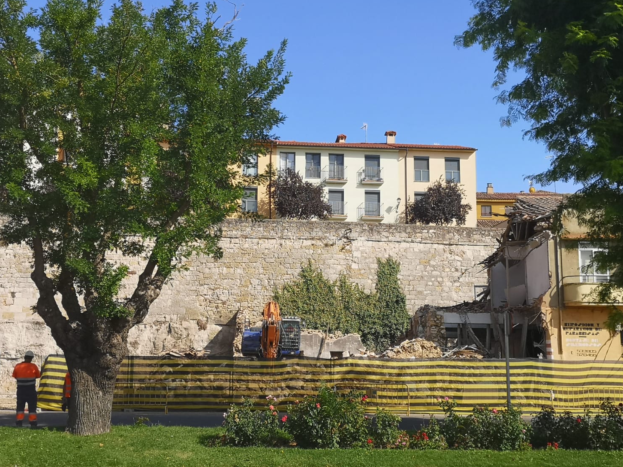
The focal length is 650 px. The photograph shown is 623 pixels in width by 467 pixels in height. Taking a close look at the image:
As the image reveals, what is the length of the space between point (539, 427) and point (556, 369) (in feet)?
18.8

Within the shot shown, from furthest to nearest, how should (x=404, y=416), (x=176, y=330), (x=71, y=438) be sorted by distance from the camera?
(x=176, y=330), (x=404, y=416), (x=71, y=438)

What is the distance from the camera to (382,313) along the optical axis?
2799 centimetres

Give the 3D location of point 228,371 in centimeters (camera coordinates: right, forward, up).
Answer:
(-209, 1631, -348)

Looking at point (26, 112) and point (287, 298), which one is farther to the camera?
point (287, 298)

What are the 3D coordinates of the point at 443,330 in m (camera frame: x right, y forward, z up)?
(5.03, 24.84, -3.69)

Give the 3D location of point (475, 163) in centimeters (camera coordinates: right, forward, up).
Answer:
(1214, 4841, 518)

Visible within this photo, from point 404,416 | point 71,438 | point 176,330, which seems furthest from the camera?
point 176,330

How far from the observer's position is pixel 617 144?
10574mm

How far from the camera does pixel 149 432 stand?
11.6m

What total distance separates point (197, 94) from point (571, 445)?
9076 mm

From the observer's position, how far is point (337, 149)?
47.5 m

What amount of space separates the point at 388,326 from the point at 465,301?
3656 mm

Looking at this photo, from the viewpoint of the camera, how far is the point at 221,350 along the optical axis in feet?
84.4

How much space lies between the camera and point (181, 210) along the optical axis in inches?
490

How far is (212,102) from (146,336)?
50.7ft

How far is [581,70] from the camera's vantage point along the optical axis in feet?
36.6

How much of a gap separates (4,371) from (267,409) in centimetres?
1555

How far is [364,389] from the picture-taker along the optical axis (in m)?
16.2

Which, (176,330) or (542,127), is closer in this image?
(542,127)

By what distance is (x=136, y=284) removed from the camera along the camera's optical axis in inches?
1071

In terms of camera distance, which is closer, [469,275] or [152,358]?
[152,358]

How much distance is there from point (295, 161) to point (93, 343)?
118ft
